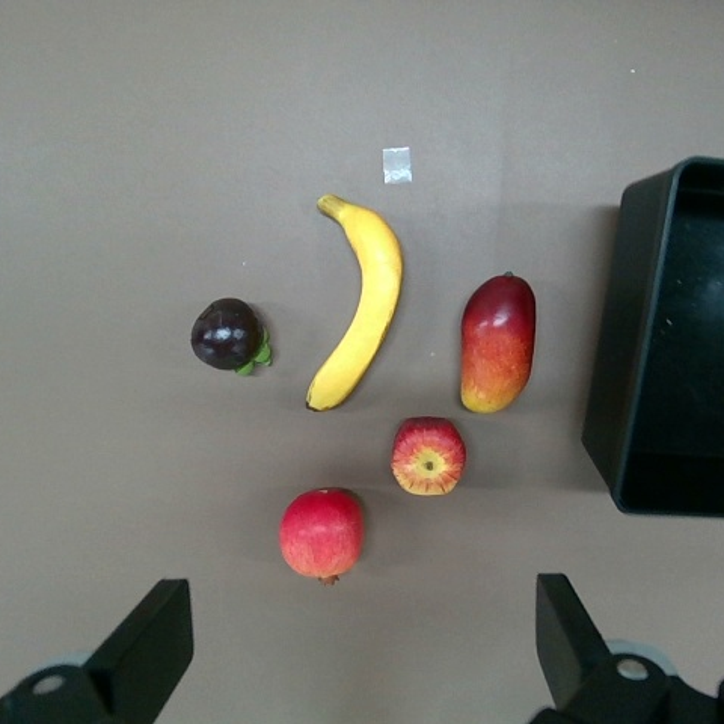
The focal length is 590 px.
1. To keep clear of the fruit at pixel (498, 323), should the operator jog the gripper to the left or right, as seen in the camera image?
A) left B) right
A) left
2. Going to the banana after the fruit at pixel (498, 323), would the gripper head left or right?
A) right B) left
B) left
